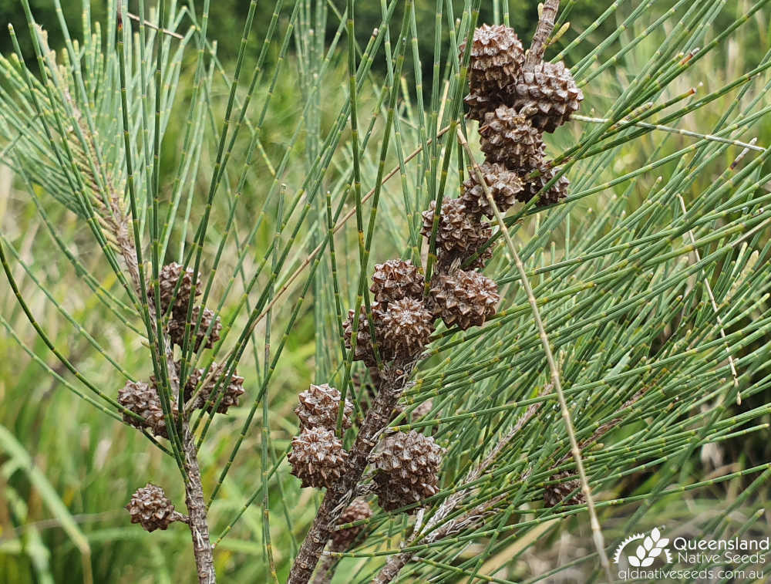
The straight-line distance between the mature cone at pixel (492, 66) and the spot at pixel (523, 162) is 2.0 centimetres.
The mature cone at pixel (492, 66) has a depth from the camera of 20.3 centimetres.
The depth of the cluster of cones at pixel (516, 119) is 20.3 centimetres.
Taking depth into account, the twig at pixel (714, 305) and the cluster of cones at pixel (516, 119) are 6.3 centimetres apart.
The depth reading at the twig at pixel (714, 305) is 22.8 centimetres.
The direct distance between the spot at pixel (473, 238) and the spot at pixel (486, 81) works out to 3.1 centimetres.
